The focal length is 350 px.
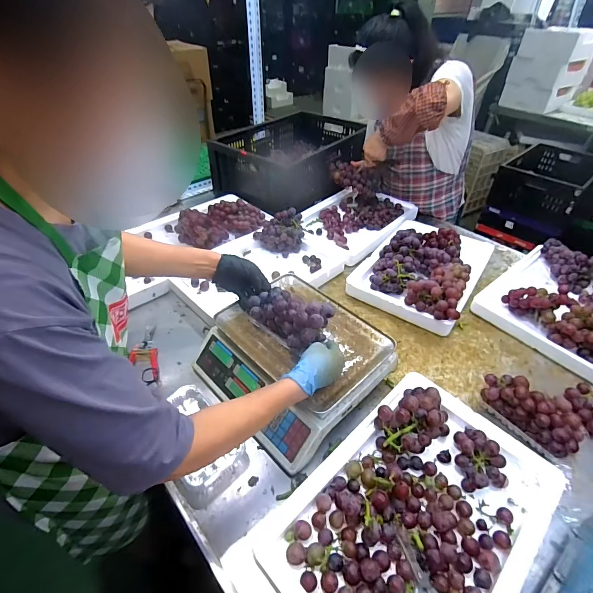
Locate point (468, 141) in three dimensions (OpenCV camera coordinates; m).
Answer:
(0.623, -0.564, 1.268)

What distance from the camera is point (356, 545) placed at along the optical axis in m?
0.519

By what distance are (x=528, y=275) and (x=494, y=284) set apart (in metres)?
0.102

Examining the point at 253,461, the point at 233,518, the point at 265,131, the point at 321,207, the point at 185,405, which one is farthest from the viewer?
the point at 265,131

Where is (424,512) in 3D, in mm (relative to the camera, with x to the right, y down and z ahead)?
(204, 345, 558)

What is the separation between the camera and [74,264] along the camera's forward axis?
1.311 feet

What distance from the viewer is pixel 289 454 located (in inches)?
24.34

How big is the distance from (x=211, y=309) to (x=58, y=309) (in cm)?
62.9

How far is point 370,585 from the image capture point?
479 mm

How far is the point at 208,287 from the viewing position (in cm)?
99.4

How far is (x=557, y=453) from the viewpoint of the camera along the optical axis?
0.643m

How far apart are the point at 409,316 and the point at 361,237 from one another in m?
0.409

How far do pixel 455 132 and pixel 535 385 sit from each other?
0.893m

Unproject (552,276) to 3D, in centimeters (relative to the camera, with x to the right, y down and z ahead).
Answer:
(78.9, -6.3, 107.6)

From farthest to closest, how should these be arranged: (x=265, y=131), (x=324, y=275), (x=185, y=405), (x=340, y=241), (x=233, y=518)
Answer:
(x=265, y=131) → (x=340, y=241) → (x=324, y=275) → (x=185, y=405) → (x=233, y=518)

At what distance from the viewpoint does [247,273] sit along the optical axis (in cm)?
74.1

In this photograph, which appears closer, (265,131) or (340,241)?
(340,241)

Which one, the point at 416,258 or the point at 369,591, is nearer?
the point at 369,591

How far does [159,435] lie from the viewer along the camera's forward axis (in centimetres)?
39.3

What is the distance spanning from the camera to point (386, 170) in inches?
55.05

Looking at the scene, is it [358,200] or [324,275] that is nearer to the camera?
[324,275]

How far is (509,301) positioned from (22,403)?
1043mm

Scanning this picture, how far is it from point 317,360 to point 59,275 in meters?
0.369
